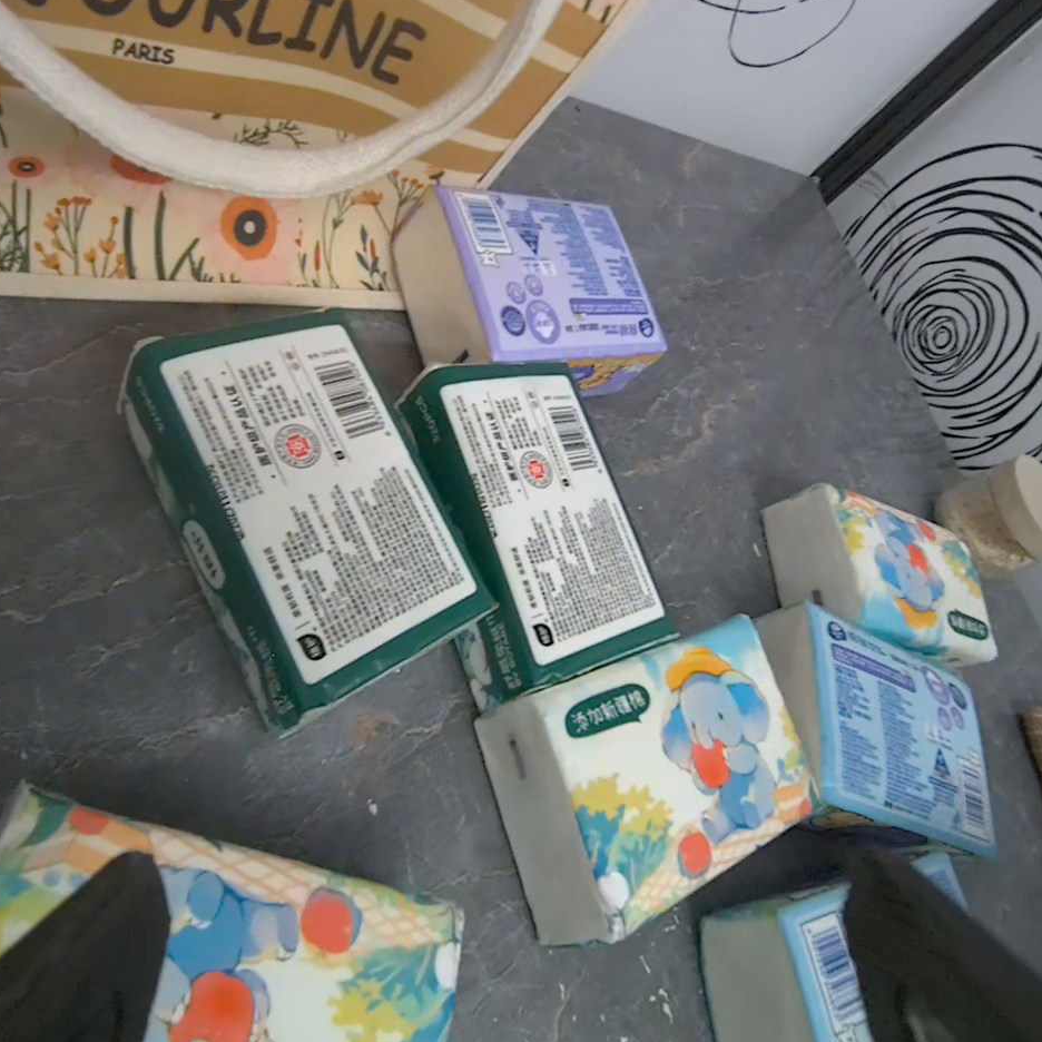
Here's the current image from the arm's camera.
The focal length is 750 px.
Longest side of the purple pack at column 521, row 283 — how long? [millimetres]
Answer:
roughly 148mm
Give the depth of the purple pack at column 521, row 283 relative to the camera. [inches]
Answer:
roughly 15.2in
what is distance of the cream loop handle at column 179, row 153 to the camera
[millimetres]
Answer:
roughly 232mm
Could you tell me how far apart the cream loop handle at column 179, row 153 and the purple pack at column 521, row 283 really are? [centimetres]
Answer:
roughly 18.8cm
